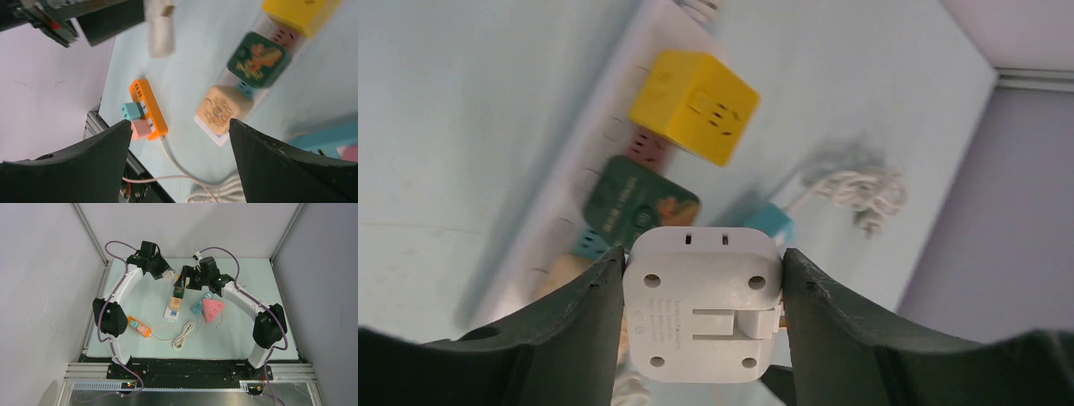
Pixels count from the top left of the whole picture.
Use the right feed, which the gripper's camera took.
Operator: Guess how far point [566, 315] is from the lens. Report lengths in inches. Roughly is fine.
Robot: ~3 inches
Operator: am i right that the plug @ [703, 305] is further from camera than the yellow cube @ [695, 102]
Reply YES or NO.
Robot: NO
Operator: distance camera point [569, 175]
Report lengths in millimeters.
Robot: ~288 millimeters
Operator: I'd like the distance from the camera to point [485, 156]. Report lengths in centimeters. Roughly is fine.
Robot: ~28 centimeters
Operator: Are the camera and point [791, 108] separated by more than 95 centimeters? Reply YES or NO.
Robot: NO
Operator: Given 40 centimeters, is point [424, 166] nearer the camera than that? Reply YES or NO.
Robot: YES
